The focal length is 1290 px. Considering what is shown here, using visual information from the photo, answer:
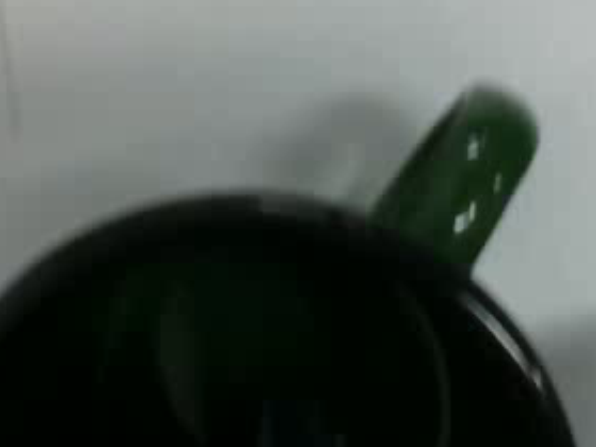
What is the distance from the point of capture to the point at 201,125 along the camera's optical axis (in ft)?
0.80

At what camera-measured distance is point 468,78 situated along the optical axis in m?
0.24

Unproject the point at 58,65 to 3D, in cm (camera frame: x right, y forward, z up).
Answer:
(-4.5, 24.4, 2.9)

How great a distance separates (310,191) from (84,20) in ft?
0.17

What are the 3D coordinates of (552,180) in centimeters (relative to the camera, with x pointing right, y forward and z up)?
(4.8, 24.5, 0.8)

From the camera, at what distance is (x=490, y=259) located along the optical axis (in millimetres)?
247

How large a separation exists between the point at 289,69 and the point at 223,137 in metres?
0.02

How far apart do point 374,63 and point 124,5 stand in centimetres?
4.8

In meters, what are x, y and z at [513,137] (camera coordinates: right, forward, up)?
(0.033, 0.197, 0.013)

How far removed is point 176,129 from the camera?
0.24 meters

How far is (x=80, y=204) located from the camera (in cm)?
24.6

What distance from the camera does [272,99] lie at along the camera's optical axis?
244mm

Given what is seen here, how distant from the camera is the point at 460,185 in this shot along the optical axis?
0.19 m

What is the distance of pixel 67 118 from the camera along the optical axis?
24.5 centimetres

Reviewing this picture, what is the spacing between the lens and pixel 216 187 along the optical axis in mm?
247

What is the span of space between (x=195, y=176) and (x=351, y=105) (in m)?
0.03
